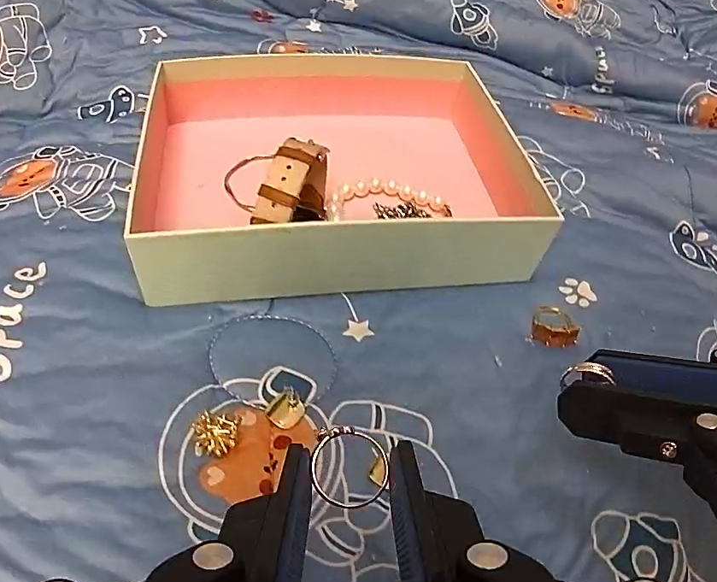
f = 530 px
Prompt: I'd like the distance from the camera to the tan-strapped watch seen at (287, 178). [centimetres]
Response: 21.9

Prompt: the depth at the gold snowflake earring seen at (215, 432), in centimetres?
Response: 18.2

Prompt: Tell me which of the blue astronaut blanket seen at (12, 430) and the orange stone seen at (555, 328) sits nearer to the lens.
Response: blue astronaut blanket

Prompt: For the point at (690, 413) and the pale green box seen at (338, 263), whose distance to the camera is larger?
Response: pale green box seen at (338, 263)

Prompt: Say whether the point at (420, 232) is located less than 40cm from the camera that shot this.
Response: Yes.

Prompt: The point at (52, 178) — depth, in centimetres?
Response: 28.3

